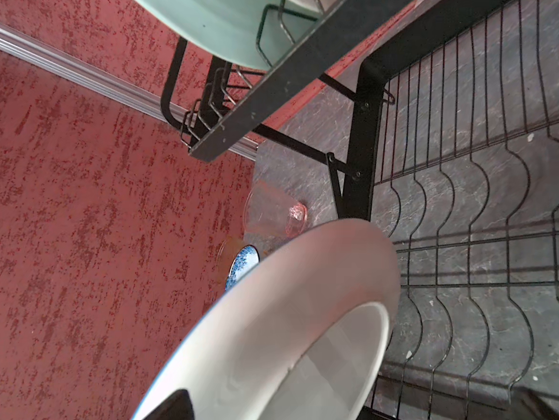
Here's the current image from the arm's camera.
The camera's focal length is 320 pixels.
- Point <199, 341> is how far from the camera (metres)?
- 0.123 metres
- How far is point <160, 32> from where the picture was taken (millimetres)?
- 666 millimetres
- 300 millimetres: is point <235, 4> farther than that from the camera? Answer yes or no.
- no
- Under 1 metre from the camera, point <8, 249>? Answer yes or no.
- yes
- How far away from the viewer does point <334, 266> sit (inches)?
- 5.6 inches
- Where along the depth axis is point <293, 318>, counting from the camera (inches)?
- 5.1 inches
